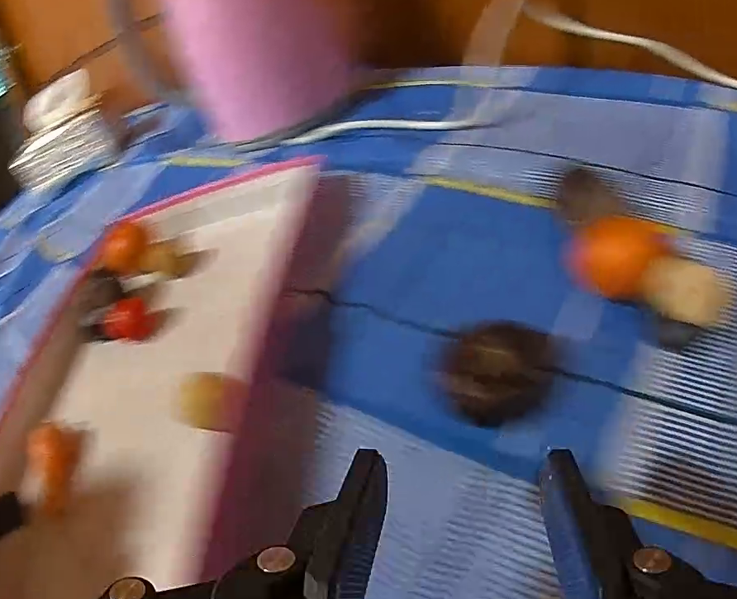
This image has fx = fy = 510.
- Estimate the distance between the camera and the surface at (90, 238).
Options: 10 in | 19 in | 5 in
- 19 in
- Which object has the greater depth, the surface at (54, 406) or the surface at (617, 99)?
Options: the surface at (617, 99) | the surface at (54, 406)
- the surface at (617, 99)
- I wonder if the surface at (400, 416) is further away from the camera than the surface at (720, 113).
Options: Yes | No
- No
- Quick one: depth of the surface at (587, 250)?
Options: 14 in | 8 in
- 8 in
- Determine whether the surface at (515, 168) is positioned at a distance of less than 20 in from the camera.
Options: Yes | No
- Yes
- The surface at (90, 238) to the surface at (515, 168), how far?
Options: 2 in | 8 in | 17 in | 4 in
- 17 in
